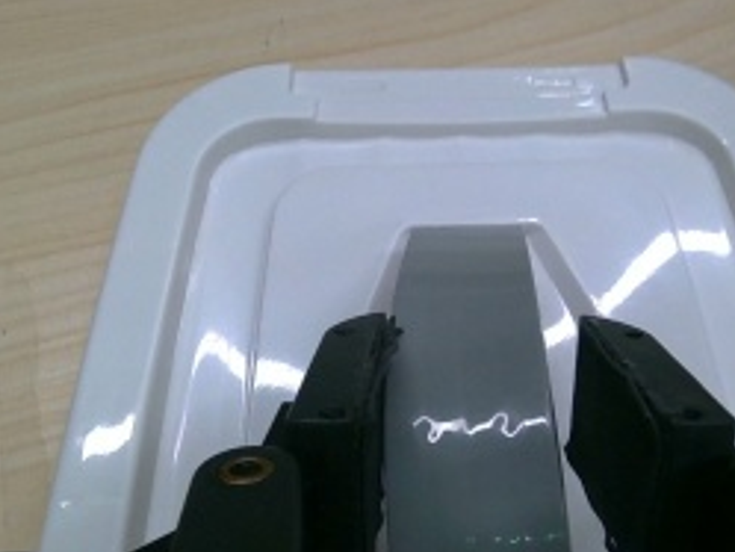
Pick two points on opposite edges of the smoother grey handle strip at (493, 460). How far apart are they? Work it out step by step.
Real span ≈ 2.3 cm
Edges: (387, 473), (558, 453)
Apparent span = √((558 - 387)² + (473 - 453)²) = 172 px
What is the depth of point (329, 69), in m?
0.194
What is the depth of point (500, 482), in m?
0.083
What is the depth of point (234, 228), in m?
0.163
